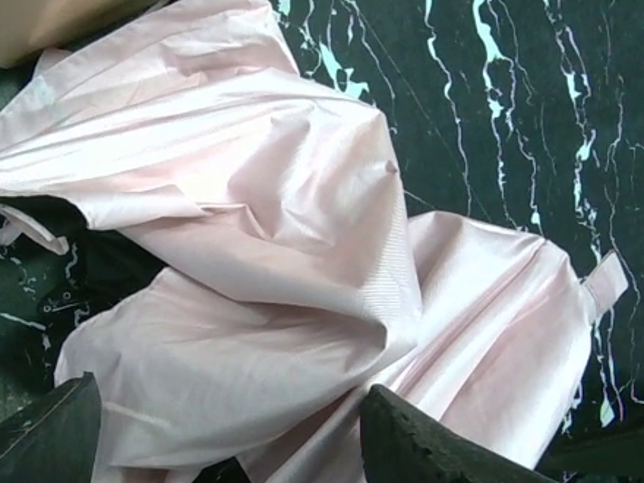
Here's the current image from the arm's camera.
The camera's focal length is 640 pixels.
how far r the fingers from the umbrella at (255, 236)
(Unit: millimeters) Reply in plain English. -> Right now, the umbrella at (255, 236) is 53 mm from the gripper tips.
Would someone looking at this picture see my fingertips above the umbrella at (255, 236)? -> No.
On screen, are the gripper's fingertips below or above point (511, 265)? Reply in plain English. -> In the picture, the gripper's fingertips are below point (511, 265).
